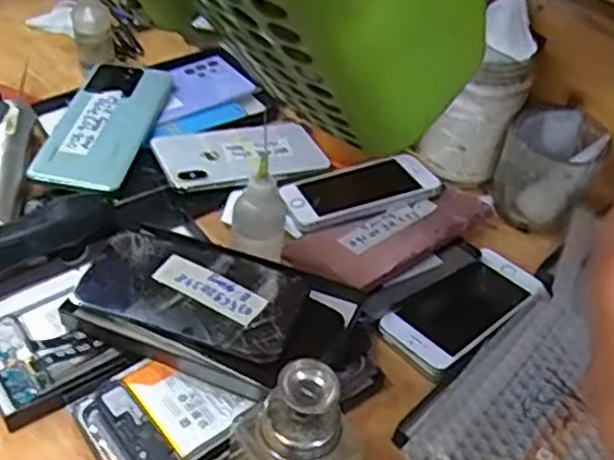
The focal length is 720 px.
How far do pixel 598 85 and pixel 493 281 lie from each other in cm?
20.5

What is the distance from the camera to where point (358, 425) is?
1.462ft

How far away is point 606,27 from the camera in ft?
1.693

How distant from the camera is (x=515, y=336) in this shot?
0.479 meters

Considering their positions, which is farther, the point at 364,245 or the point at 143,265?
the point at 364,245

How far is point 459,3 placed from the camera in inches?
8.15

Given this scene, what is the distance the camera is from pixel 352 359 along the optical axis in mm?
459

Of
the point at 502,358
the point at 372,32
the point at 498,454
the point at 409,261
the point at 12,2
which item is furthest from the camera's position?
the point at 12,2

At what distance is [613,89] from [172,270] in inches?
13.37

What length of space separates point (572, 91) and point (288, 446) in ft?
1.186

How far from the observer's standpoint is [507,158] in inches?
21.85

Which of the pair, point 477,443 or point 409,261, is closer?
point 477,443

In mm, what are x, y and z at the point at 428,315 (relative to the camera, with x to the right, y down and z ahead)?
(113, 80, 684)

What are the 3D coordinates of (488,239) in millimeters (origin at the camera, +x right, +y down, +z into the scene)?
(145, 7, 589)

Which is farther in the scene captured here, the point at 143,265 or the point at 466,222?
the point at 466,222

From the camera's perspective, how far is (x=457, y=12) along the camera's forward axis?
0.209 metres

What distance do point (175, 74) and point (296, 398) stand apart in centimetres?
40.6

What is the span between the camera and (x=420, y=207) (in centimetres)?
56.4

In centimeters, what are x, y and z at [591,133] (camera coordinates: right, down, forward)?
(21.2, -7.2, 55.4)

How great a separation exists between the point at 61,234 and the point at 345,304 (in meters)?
0.204

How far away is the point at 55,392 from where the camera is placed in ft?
1.415

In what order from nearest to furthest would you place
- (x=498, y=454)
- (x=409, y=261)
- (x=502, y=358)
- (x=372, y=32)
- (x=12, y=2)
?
(x=372, y=32), (x=498, y=454), (x=502, y=358), (x=409, y=261), (x=12, y=2)

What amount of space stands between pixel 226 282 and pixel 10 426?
0.506 feet
